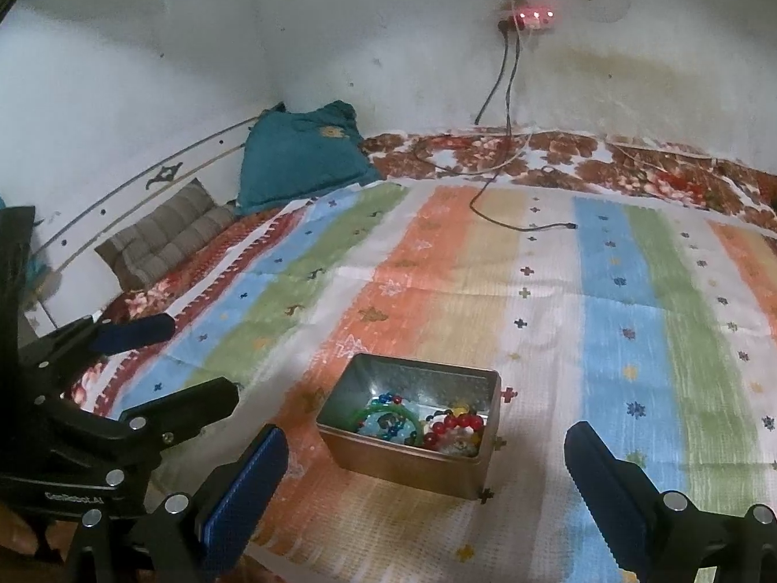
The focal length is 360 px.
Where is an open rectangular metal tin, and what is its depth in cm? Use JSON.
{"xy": [374, 461], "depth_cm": 28.0}
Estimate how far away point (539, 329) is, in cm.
42.0
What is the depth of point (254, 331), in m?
0.476
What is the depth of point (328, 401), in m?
0.296
